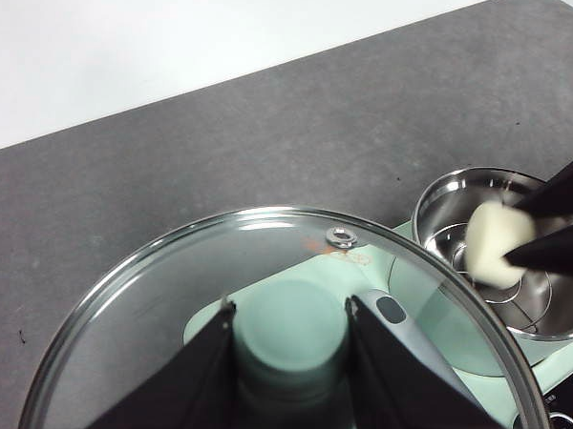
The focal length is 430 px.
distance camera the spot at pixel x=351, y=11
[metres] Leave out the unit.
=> 0.701
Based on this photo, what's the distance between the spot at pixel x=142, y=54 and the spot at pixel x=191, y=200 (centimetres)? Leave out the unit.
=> 21.1
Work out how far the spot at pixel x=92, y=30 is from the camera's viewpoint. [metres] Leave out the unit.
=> 0.517
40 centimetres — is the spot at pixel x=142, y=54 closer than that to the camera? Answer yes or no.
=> No
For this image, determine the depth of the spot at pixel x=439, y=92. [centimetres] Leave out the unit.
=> 66.9
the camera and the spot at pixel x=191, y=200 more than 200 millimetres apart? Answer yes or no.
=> Yes
